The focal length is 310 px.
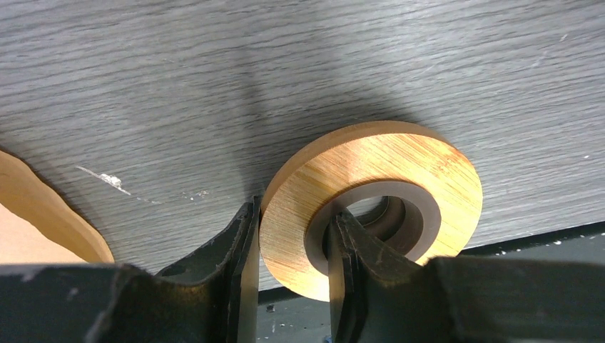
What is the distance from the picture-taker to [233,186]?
0.480 feet

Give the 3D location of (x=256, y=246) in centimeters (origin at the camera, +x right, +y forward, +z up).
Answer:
(-1.8, 12.0, -2.9)

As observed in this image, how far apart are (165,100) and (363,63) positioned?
0.257 feet

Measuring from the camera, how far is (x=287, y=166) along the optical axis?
4.79 inches

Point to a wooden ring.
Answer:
(371,206)

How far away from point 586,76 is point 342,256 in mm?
139

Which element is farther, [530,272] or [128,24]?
[128,24]

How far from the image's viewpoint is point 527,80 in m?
0.133

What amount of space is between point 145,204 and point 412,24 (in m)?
0.139

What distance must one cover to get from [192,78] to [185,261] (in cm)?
6.9

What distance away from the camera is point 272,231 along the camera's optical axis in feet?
0.425

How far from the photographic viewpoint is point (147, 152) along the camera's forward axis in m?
0.131

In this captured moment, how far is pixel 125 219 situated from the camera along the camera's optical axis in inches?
5.88

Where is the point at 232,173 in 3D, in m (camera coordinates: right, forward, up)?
(-0.032, 0.142, -0.001)

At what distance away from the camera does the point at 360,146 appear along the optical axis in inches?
4.38

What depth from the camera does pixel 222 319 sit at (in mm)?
69

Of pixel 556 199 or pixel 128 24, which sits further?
pixel 556 199

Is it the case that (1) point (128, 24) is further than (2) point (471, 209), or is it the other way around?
(2) point (471, 209)
